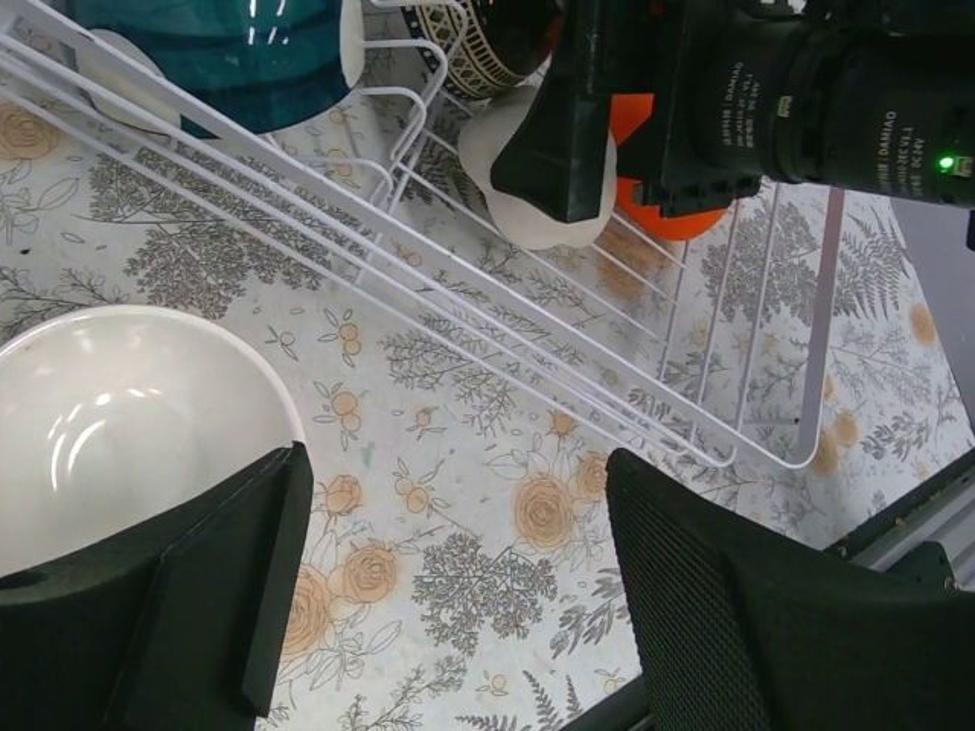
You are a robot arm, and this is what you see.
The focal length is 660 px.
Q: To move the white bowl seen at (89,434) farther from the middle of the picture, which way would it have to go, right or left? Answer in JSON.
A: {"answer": "left"}
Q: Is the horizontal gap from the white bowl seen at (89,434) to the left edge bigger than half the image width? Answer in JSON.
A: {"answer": "no"}
